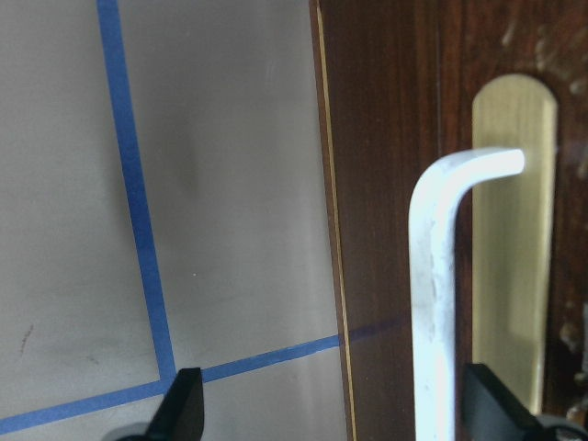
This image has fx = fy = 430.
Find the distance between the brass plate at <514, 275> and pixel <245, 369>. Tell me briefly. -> Close to 20.2 cm.
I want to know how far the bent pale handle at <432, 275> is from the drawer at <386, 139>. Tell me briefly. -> Estimated: 9.2 cm.
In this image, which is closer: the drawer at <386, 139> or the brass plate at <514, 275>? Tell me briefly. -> the brass plate
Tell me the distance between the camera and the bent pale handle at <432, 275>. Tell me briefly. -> Roughly 12.5 cm from the viewpoint.
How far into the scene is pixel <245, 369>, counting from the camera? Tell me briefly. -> Depth: 28.6 cm.
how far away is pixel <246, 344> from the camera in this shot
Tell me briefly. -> 28.2 cm or so.
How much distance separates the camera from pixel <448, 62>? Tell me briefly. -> Somewhere near 14.9 cm.
